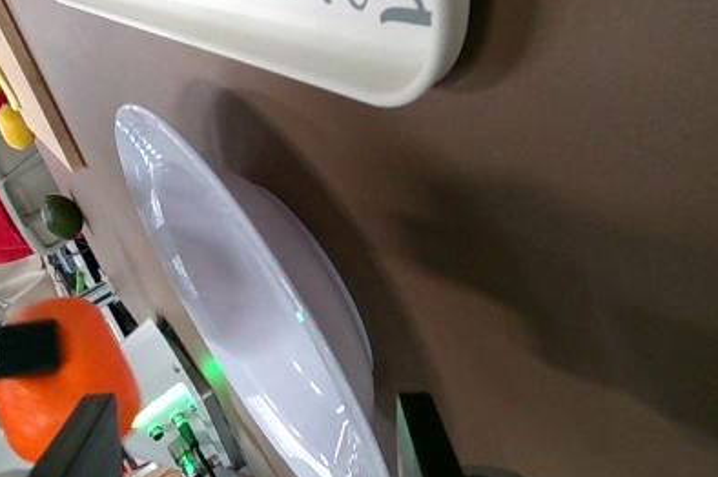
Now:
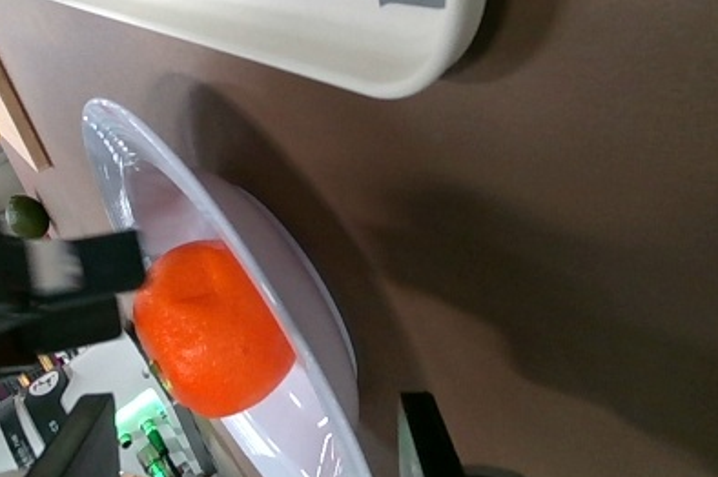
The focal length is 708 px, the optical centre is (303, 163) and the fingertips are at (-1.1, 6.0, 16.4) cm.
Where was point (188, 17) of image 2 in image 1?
[212, 29]
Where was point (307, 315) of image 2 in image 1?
[323, 308]
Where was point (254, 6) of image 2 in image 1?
[270, 21]
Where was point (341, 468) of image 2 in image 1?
[357, 453]
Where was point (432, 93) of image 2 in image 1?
[428, 102]
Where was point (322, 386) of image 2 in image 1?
[337, 374]
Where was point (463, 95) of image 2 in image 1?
[456, 104]
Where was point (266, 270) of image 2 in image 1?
[286, 266]
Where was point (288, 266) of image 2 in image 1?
[308, 263]
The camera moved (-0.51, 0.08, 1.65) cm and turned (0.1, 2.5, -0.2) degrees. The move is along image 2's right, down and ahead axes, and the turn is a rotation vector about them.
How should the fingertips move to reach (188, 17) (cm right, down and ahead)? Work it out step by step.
In image 1: (212, 29)
Lens distortion: small
With the camera's turn undone = (212, 29) rotated by (-0.1, -2.5, 0.2) degrees = (181, 29)
Disparity in y = 29 - 17 = 12 px
Pixels from centre = 29 - 163 = -134 px
Depth = (focal length * move down - pixels from centre * move ahead) / disparity = (708 * 0.08 - (-134) * 1.65) / 12 = (56.64 - (-221.1)) / 12 = 277.74 / 12 = 23.1 cm
Right of the camera = (x - centre x) * depth / focal length = (188 - 303) * 23.1 / 708 = -3.8 cm
Down from the camera = (y - centre y) * depth / focal length = (17 - 163) * 23.1 / 708 = -4.8 cm
Offset = (right, down, depth) - fingertips = (-3.8, -4.8, 23.1) - (-1.1, 6.0, 16.4) = (-2.7, -10.8, 6.7) cm
Would the fingertips close on that exact spot? no
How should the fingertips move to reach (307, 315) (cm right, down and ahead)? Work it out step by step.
In image 1: (323, 308)
Lens distortion: small
With the camera's turn undone = (323, 308) rotated by (-0.1, -2.5, 0.2) degrees = (292, 309)
Disparity in x = 292 - 307 = -15 px
Pixels from centre = 292 - 303 = -11 px
Depth = (focal length * move right - pixels from centre * move ahead) / disparity = (708 * (-0.51) - (-11) * 1.65) / (-15) = (-361.08 - (-18.15)) / (-15) = -342.93 / (-15) = 22.9 cm
Right of the camera = (x - centre x) * depth / focal length = (307 - 303) * 22.9 / 708 = 0.1 cm
Down from the camera = (y - centre y) * depth / focal length = (315 - 163) * 22.9 / 708 = 4.9 cm
Offset = (right, down, depth) - fingertips = (0.1, 4.9, 22.9) - (-1.1, 6.0, 16.4) = (1.2, -1.1, 6.5) cm
Would the fingertips close on that exact spot? no
